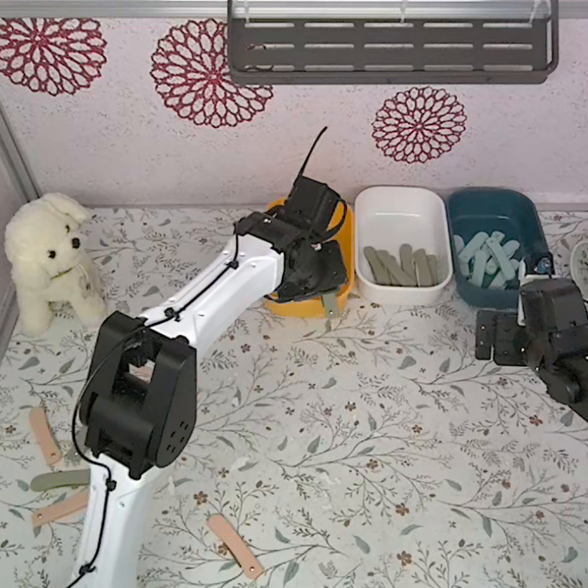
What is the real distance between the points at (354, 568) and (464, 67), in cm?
72.8
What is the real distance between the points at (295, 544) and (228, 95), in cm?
72.0
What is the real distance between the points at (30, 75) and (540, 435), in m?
0.994
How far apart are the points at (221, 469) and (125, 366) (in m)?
0.359
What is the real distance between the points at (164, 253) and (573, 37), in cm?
78.2
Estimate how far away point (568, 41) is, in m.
1.016
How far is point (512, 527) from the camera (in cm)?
85.7
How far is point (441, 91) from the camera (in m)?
1.093
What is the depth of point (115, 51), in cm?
102.3
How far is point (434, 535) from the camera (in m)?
0.854
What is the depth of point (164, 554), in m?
0.837
